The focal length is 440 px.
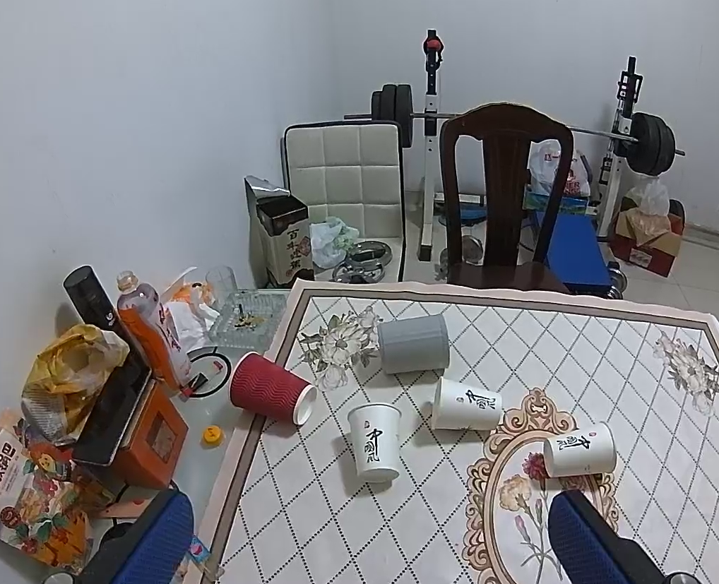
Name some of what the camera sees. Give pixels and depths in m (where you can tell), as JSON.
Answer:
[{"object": "red ribbed cup", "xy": [270, 390], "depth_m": 0.555}, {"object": "glass side table", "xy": [205, 413]}, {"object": "dark wooden chair", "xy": [503, 197], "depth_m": 1.239}, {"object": "grey cup", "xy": [412, 344], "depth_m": 0.598}, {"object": "patterned tablecloth", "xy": [379, 564], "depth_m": 0.416}]

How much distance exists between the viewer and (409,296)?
0.771 metres

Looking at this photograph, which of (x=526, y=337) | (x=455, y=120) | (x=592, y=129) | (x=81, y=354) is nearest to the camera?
(x=81, y=354)

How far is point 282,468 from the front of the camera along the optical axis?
526mm

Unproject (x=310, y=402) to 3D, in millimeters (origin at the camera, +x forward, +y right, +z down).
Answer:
(590, -69, 153)

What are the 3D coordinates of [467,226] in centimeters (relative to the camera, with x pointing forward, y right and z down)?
(226.0, 57.3, -36.1)

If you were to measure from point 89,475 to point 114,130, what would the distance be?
21.57 inches

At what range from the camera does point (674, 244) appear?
69.82 inches

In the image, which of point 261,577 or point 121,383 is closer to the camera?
point 261,577

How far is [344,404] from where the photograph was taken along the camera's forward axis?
599 mm

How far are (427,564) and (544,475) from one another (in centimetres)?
19.1

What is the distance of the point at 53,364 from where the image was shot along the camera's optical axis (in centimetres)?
46.3

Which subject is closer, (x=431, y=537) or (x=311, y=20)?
(x=431, y=537)

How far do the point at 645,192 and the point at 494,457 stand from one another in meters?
1.905

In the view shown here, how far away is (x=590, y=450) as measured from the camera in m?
0.443

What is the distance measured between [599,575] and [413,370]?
54.4 centimetres

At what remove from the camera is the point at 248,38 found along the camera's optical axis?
1.058 metres

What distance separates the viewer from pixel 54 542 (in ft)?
1.230
